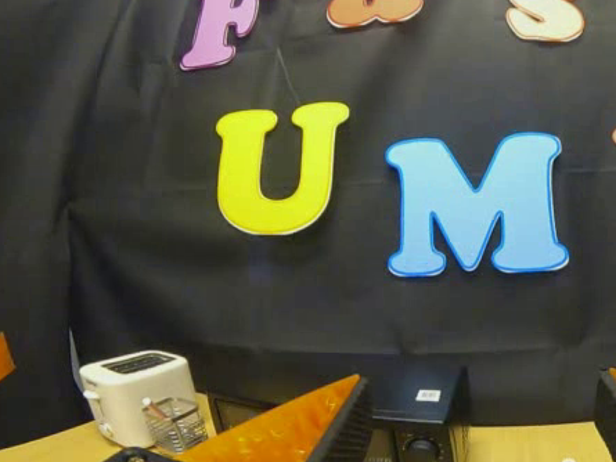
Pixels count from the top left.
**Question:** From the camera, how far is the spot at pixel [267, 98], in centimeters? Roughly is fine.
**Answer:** 97

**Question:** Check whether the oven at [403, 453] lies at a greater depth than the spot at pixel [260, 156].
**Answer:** nope

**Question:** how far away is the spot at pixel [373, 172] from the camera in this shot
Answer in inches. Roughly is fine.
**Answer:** 33

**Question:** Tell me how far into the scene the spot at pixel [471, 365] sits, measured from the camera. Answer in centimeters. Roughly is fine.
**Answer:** 74

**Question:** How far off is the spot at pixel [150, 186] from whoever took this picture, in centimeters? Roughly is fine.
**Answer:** 105

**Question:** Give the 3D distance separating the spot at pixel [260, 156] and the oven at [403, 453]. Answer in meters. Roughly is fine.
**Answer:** 0.71

